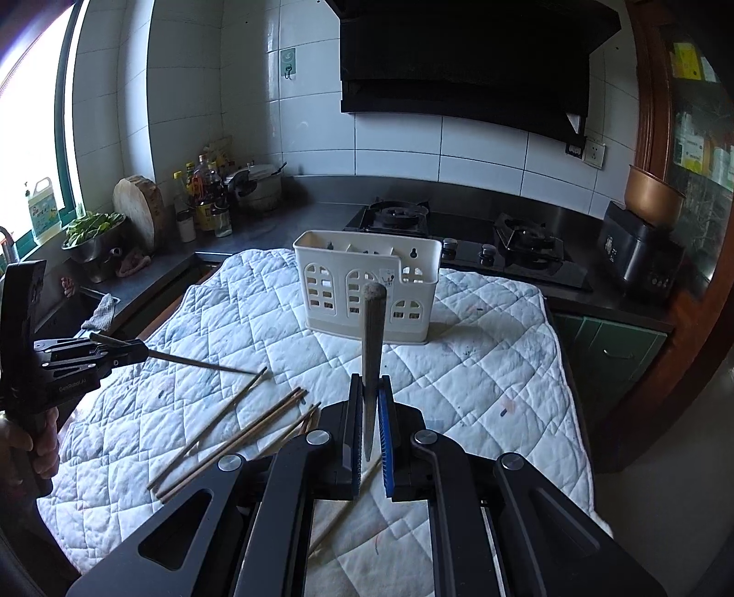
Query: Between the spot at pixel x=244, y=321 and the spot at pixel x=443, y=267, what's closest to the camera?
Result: spot at pixel x=244, y=321
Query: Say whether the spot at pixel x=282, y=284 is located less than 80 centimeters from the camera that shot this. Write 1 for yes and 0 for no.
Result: 1
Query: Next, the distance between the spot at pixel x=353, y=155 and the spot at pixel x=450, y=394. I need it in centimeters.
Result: 98
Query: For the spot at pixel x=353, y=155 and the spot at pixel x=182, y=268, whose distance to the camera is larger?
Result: spot at pixel x=353, y=155
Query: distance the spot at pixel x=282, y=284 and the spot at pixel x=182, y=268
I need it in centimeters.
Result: 44
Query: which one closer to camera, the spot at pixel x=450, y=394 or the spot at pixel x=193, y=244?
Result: spot at pixel x=450, y=394
